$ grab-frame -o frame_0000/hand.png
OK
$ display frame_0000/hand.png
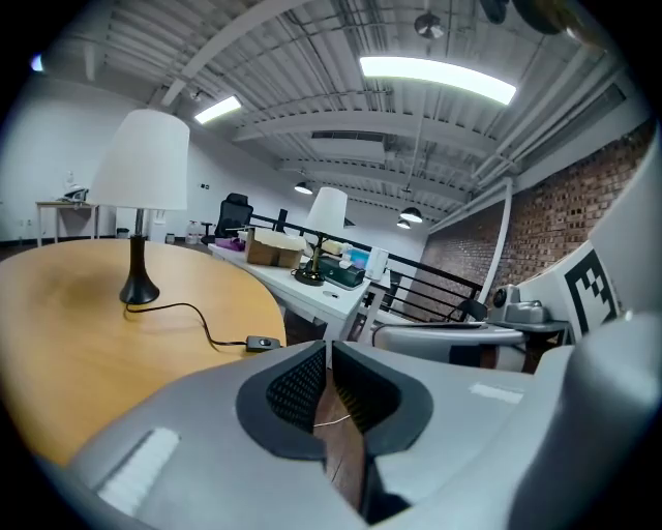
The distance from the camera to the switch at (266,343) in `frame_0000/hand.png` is 23.6 centimeters.
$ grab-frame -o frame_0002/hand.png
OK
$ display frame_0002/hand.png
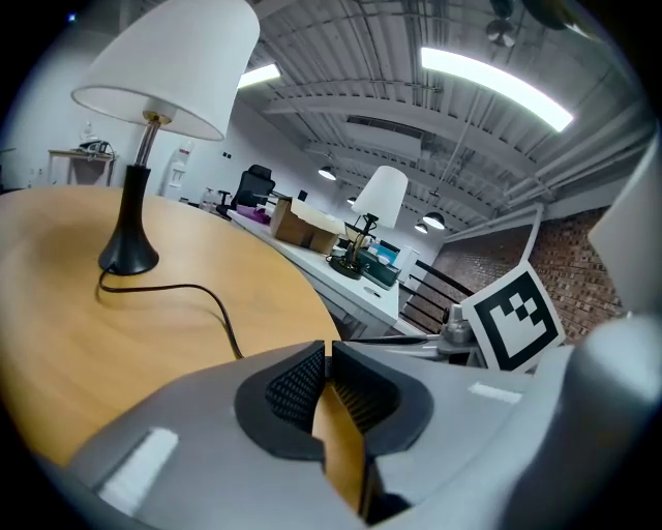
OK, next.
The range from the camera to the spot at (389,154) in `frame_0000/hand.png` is 231.3 centimeters.
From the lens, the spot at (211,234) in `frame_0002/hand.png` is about 35.7 centimeters away.
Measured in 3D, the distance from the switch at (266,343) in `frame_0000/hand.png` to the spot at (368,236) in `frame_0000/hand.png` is 522.1 centimeters.
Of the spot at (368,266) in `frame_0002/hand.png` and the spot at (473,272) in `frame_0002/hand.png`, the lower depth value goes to the spot at (368,266) in `frame_0002/hand.png`.
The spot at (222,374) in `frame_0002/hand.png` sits 5.6 centimeters from the camera.
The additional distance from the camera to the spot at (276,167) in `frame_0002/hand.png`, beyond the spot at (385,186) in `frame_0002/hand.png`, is 344.5 centimeters.
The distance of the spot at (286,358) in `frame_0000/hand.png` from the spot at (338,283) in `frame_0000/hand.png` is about 61.4 centimeters.
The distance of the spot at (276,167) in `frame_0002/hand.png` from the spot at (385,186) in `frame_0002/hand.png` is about 457.5 centimeters.
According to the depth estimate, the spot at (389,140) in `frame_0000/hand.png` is 222.0 centimeters from the camera.
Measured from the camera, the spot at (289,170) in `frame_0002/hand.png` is 426.8 centimeters away.
